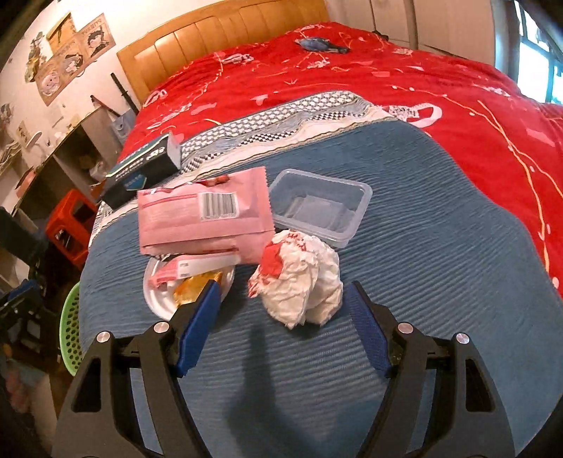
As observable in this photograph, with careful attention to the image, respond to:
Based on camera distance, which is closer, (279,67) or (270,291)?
(270,291)

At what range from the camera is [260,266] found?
12.9cm

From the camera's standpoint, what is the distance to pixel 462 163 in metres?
0.20

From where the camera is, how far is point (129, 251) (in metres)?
0.23

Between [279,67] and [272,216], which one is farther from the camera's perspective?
[279,67]

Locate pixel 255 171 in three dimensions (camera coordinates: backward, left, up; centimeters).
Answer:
(-16.7, 2.2, 4.4)

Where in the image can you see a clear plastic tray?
(321, 207)

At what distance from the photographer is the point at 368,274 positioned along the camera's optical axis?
5.62 inches

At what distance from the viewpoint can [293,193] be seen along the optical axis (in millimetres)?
206

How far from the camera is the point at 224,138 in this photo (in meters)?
0.35

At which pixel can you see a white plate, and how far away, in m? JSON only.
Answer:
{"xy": [158, 299], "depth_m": 0.163}

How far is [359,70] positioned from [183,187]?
2.062ft

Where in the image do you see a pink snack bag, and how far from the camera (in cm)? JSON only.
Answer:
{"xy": [204, 218], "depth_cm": 15.5}

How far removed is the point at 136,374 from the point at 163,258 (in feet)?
0.38

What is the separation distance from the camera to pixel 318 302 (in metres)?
0.12

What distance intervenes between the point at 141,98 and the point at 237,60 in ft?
2.74

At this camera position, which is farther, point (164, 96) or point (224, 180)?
point (164, 96)

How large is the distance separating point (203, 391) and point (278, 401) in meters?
0.06

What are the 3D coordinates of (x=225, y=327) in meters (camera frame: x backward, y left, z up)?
(-0.149, 0.044, -0.076)

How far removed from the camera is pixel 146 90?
1.17 metres
